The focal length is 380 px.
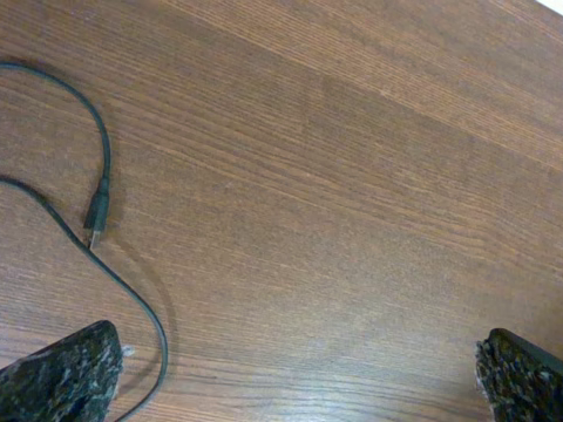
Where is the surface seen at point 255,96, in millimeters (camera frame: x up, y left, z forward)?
(89, 20, 297)

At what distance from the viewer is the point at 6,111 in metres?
0.266

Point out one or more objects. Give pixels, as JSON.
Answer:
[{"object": "strand", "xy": [160, 332]}]

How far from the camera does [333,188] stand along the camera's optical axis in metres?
0.310

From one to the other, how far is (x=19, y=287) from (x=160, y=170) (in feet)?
0.399

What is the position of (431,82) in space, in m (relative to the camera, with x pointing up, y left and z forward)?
(0.113, -0.132, 0.326)

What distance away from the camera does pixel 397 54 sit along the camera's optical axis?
0.320 meters

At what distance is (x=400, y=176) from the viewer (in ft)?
1.056

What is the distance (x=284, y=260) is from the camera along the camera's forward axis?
30.3 centimetres

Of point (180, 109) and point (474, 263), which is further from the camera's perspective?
point (474, 263)

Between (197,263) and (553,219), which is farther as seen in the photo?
(553,219)

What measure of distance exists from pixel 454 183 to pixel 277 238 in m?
0.168

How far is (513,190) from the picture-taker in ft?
1.130

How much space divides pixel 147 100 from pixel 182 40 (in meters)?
0.052

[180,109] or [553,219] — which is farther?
[553,219]

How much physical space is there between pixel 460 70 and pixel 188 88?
0.237 metres

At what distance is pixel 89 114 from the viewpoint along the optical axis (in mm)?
276

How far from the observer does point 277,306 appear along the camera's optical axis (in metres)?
0.303
